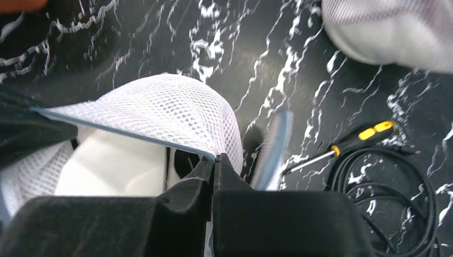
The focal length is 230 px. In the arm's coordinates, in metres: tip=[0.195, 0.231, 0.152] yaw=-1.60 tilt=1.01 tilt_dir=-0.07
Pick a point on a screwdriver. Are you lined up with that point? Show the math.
Screwdriver: at (370, 136)
Spot straight below the gripper: (212, 160)
Offset right in the picture ≈ 0.197 m
Offset up in the picture ≈ 0.027 m
Picture right, in the arm's axes = (cos(yaw), sin(yaw)) = (cos(-1.60), sin(-1.60)) = (-0.029, -1.000)
Picture up, in the arm's axes = (-sin(yaw), cos(yaw)) = (1.000, -0.029)
Move = offset right * picture right + offset up * picture up = 0.197 * (-0.029, -1.000) + 0.027 * (1.000, -0.029) = (0.021, -0.198) m
Target = tip + move = (0.195, 0.231) + (0.021, -0.198) = (0.216, 0.033) m
Distance to move = sqrt(0.021^2 + (-0.198)^2) = 0.199 m
Lined up (within 0.02 m)? 0.199 >= 0.02, so no
